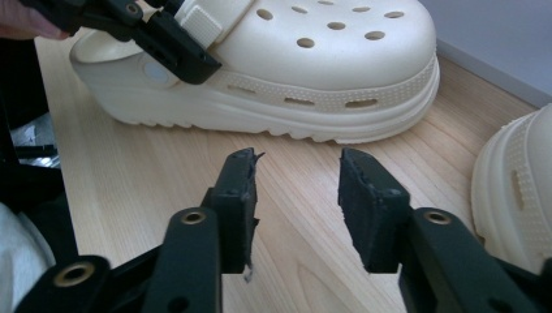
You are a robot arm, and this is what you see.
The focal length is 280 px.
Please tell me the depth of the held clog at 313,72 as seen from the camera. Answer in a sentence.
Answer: Its depth is about 158 millimetres.
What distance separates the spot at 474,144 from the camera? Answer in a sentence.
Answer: It's roughly 178 millimetres from the lens.
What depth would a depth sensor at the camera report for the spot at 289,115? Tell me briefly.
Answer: Depth: 184 millimetres.
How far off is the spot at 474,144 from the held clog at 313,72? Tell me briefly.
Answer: Best guess: 114 millimetres.
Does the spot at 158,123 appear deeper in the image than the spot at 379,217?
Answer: yes
